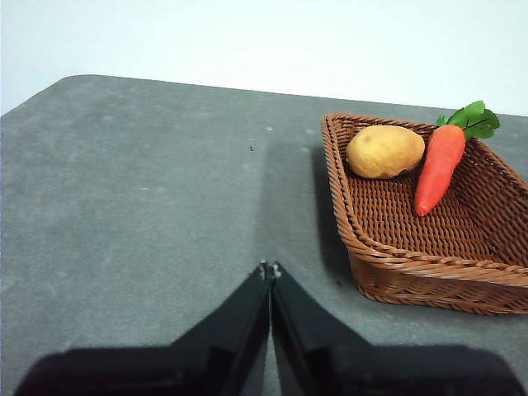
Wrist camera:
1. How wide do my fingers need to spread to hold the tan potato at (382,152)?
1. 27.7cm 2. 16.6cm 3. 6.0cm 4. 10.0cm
3
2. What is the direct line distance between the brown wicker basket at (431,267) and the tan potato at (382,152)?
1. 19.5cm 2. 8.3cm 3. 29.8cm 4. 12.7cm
1
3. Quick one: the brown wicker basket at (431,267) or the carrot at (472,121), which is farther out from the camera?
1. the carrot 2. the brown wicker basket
1
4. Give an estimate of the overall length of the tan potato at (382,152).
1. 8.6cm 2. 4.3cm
1
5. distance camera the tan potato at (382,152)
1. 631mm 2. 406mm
2
